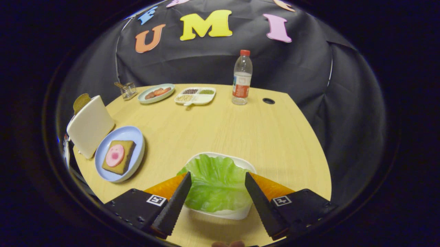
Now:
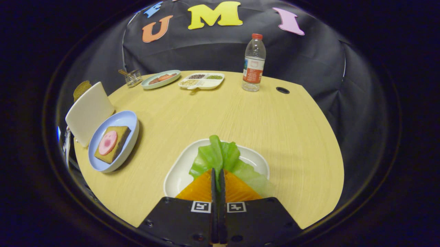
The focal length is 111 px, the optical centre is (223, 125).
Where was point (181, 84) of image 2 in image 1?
[177, 99]
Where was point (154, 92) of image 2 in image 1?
[152, 107]
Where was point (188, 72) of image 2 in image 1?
[181, 85]
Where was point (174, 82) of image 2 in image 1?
[170, 96]
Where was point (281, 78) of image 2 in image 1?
[267, 88]
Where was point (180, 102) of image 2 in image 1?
[177, 118]
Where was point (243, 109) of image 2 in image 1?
[234, 122]
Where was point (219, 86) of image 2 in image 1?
[211, 102]
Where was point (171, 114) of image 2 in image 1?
[171, 129]
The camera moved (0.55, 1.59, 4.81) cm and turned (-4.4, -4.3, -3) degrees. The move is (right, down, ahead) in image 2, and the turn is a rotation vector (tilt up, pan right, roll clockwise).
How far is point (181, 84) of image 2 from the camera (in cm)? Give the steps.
In image 1: (177, 99)
Lens distortion: too large to triangulate
Estimated depth ≈ 37.6 cm
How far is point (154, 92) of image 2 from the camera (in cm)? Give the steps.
In image 1: (152, 107)
Lens distortion: too large to triangulate
Estimated depth ≈ 38.7 cm
